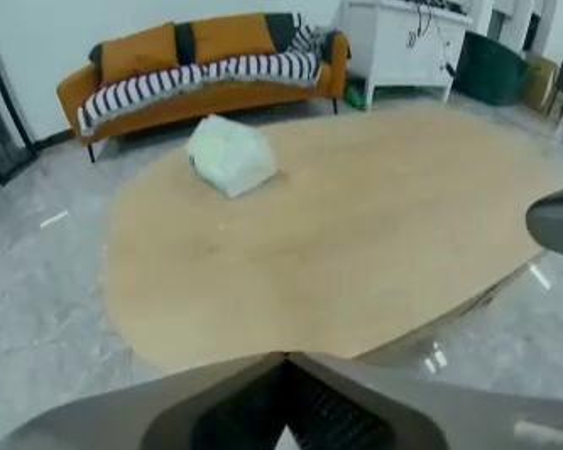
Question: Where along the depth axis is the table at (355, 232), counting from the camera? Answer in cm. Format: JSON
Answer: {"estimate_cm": 33.4}

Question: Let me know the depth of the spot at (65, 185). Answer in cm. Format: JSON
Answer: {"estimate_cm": 124.2}

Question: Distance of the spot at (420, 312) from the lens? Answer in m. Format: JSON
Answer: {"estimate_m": 0.252}

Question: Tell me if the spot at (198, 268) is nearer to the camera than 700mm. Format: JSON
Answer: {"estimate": true}

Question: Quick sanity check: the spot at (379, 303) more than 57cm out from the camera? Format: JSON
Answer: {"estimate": false}

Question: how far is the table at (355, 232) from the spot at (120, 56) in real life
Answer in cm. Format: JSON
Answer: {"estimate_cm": 183.5}

